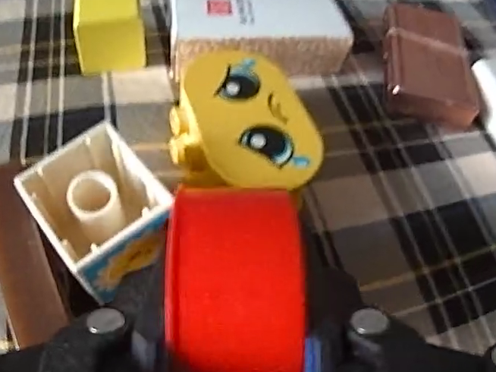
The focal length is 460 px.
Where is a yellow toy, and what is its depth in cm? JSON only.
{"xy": [240, 124], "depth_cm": 14.6}
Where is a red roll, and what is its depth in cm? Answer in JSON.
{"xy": [235, 254], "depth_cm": 8.5}
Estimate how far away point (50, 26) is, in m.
0.215
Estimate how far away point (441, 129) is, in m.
0.197
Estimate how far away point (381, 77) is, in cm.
21.7
